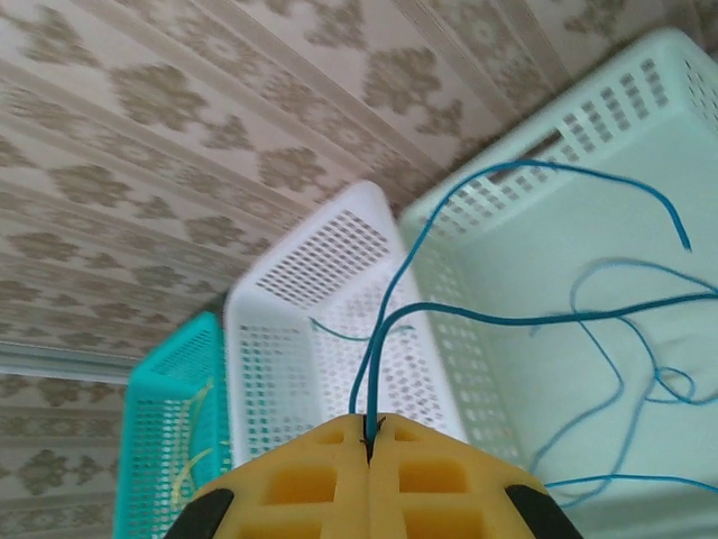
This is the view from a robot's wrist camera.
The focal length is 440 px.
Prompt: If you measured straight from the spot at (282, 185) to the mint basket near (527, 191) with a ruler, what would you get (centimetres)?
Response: Approx. 24.3 centimetres.

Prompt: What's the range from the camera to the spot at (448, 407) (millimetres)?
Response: Approx. 308 millimetres.

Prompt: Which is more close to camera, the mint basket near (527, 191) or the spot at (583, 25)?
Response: The spot at (583, 25).

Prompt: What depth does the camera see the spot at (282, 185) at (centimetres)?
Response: Approx. 45.8 centimetres.

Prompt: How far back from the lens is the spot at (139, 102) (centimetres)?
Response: Approx. 34.6 centimetres.

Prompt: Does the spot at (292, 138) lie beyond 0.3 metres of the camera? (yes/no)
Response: Yes.

